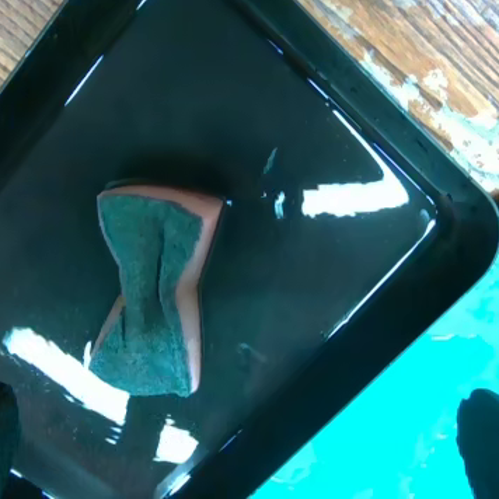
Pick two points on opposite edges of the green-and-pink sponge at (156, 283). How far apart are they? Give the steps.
Actual span ~ 9.4 cm
Opposite edges: (151, 394), (161, 187)
Span in pixels = sqrt((161 - 151)**2 + (394 - 187)**2) = 207 px
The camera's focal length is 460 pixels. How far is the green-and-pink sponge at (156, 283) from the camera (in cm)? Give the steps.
Depth = focal length * actual span / span in pixels = 460 * 9.4 / 207 = 20.9 cm
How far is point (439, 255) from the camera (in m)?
0.213
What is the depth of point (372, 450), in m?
0.250
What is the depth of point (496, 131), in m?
0.213
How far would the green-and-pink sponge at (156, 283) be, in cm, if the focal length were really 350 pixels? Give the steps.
Depth = focal length * actual span / span in pixels = 350 * 9.4 / 207 = 15.9 cm
